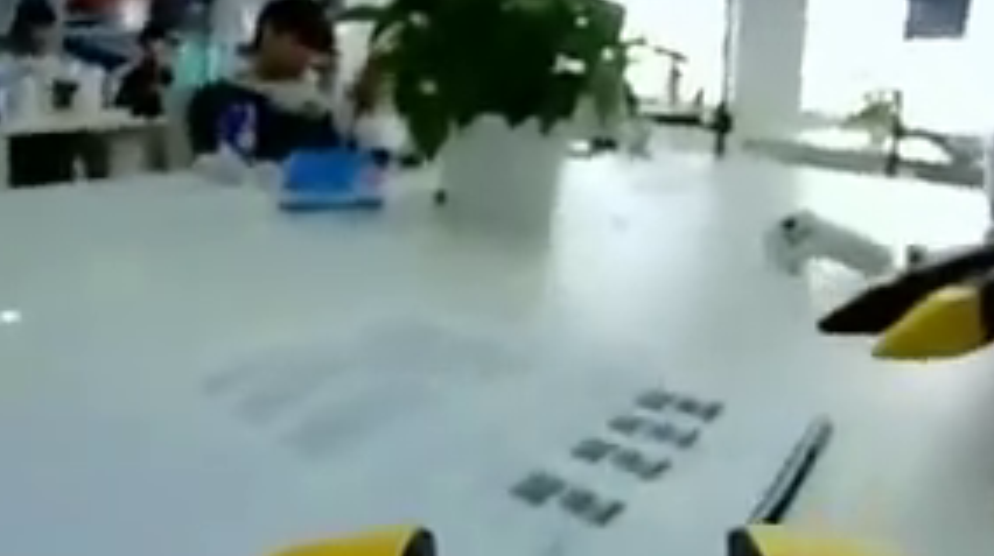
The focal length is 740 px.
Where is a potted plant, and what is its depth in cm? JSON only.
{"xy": [491, 54], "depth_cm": 76.1}
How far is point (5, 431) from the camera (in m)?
0.258
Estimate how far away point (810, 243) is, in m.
0.711
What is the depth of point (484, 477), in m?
0.277
